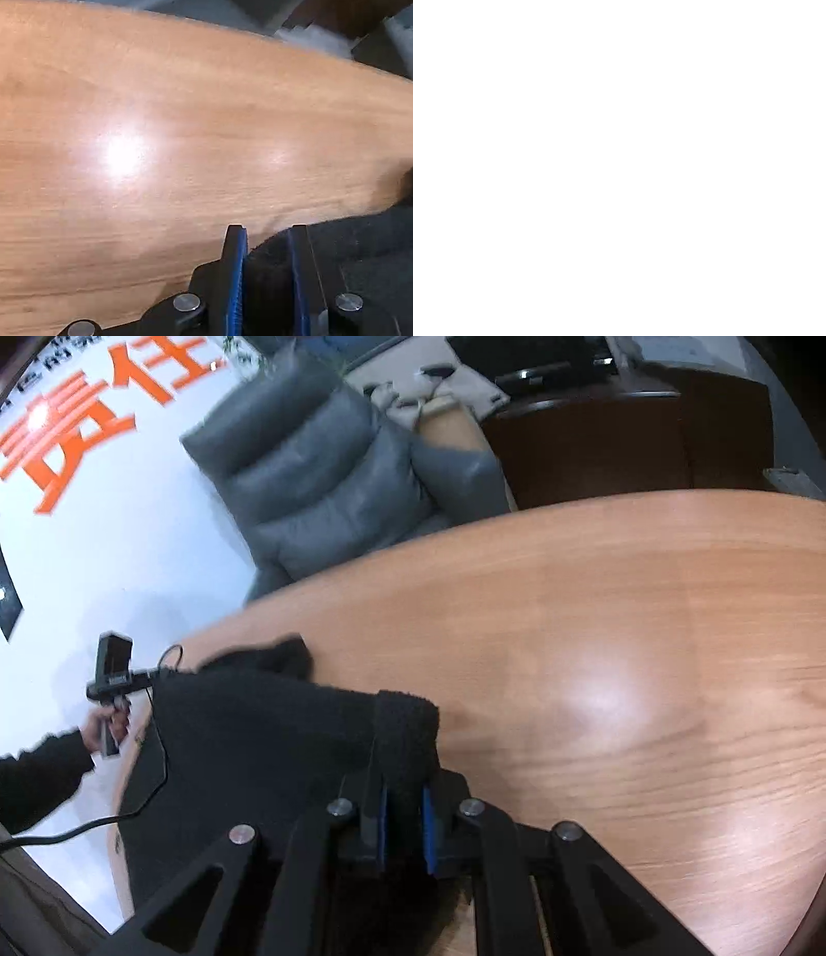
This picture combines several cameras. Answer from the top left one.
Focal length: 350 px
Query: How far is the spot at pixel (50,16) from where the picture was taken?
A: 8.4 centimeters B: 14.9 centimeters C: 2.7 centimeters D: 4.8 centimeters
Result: B
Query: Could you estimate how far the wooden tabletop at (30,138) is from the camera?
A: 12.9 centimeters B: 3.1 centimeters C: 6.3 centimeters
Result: A
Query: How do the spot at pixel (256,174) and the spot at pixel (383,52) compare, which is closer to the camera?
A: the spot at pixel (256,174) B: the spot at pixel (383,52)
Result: A
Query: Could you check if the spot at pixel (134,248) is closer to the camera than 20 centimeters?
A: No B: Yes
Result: B
